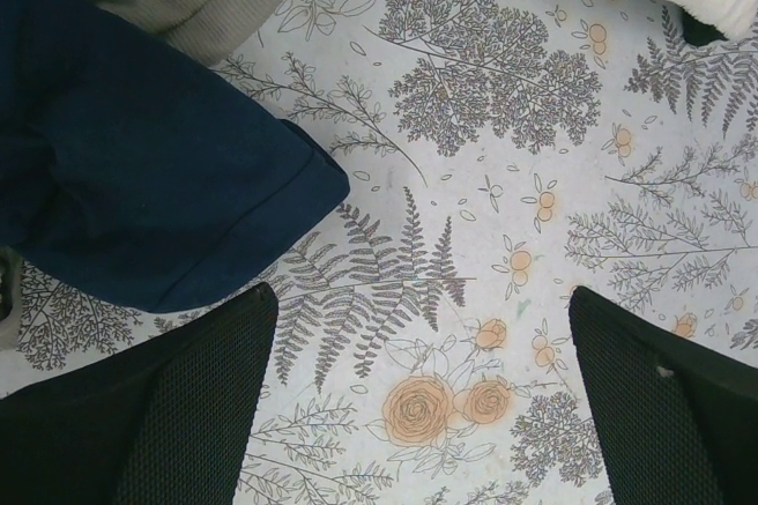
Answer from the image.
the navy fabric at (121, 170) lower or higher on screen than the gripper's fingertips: higher
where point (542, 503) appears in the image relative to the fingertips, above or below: below
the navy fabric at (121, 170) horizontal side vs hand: left
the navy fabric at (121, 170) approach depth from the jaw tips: 6 cm
